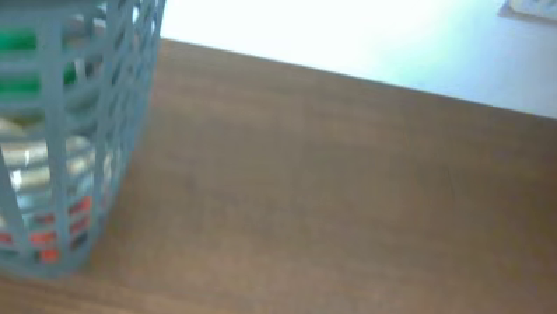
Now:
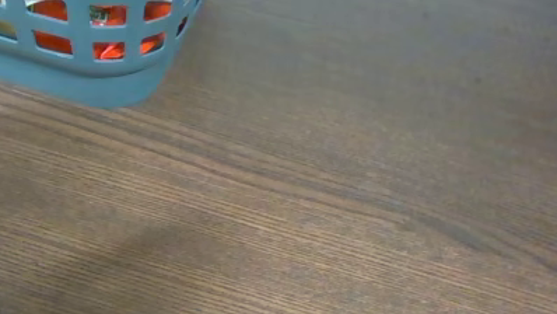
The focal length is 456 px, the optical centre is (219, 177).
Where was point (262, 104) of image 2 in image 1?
[173, 254]
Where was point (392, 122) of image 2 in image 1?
[276, 255]
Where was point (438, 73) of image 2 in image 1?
[316, 202]
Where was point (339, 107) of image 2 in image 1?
[234, 247]
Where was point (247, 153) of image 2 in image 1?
[160, 302]
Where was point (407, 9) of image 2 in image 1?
[294, 140]
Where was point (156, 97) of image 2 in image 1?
[88, 260]
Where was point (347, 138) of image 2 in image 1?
[240, 276]
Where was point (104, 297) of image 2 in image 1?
out of view
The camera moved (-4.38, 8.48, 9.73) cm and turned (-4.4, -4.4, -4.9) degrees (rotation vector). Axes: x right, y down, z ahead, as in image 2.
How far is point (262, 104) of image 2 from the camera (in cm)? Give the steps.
Same point in image 1: (173, 254)
Lens distortion: small
Without the rotation = (173, 254) rotated by (4.4, 4.4, 4.9) degrees = (204, 215)
Shift in y = 215 − 104 = 111 px
Pixels from centre = 215 − 177 = 38 px
Depth = (focal length × move down − pixels from centre × move ahead) ÷ shift = (456 × 8.48 − 38 × 9.73) ÷ 111 = (3866.88 − 369.74) ÷ 111 = 3497.14 ÷ 111 = 31.5 cm
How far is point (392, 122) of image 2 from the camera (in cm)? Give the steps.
Same point in image 1: (276, 255)
Lens distortion: small
Without the rotation = (276, 255) rotated by (4.4, 4.4, 4.9) degrees = (306, 226)
Shift in y = 226 − 122 = 104 px
Pixels from centre = 226 − 177 = 49 px
Depth = (focal length × move down − pixels from centre × move ahead) ÷ shift = (456 × 8.48 − 49 × 9.73) ÷ 104 = (3866.88 − 476.77) ÷ 104 = 3390.11 ÷ 104 = 32.6 cm
